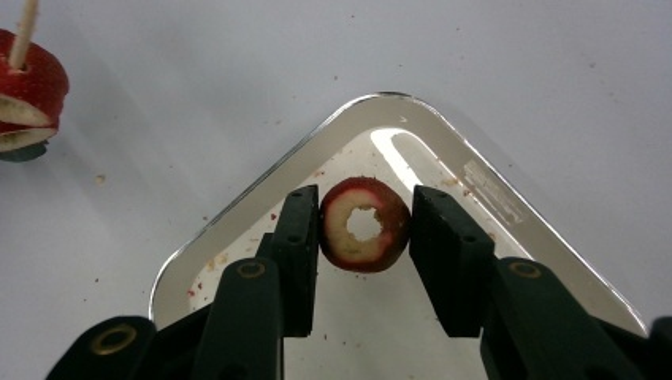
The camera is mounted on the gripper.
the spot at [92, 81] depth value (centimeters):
19.0
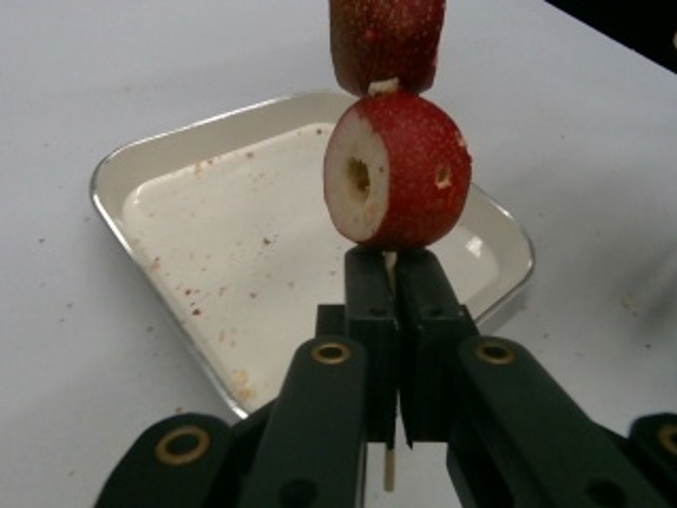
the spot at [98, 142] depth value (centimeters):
22.1
